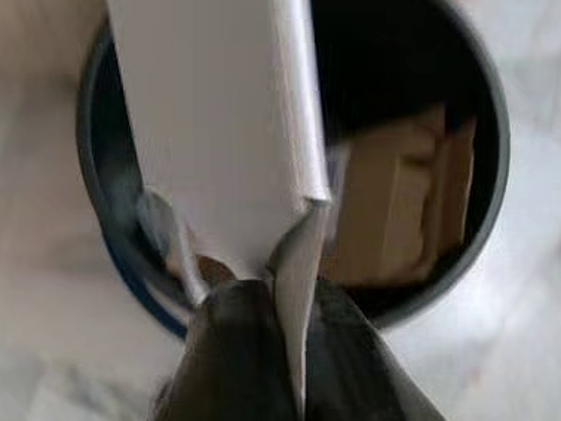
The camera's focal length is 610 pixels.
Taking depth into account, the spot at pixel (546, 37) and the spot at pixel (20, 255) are 68.5 cm apart.
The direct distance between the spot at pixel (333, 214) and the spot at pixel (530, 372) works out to 35.3 cm.
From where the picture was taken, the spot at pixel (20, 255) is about 61.0 cm away.
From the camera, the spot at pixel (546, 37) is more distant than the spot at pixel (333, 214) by 29.9 cm.
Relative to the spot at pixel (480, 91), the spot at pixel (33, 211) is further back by 18.6 cm.
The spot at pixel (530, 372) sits 69.5 cm from the camera.
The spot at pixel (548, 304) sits 71.9 cm from the camera.
